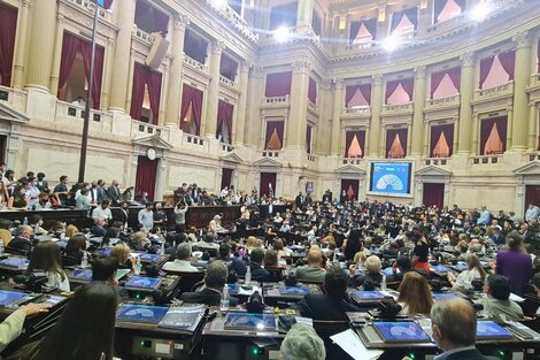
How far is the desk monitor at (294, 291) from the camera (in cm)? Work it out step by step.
Endpoints: (279, 291), (309, 291)
Actual size ≈ 33.8 cm
Size in the image = 309 - 279 = 30 px
Focal length ≈ 340 px
Depth = focal length · actual size / size in the image = 340 · 33.8 / 30 = 383.1 cm
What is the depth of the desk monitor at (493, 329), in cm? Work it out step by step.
Endpoints: (476, 335), (514, 335)
Actual size ≈ 30.2 cm
Size in the image = 514 - 476 = 38 px
Depth = focal length · actual size / size in the image = 340 · 30.2 / 38 = 270.2 cm
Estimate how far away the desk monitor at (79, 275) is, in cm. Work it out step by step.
Endpoints: (68, 273), (91, 275)
Actual size ≈ 27.2 cm
Size in the image = √((91 - 68)² + (275 - 273)²) = 23 px
Depth = focal length · actual size / size in the image = 340 · 27.2 / 23 = 402.1 cm
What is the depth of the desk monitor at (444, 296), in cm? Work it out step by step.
Endpoints: (432, 297), (457, 295)
Actual size ≈ 28.5 cm
Size in the image = √((457 - 432)² + (297 - 295)²) = 25 px
Depth = focal length · actual size / size in the image = 340 · 28.5 / 25 = 387.6 cm
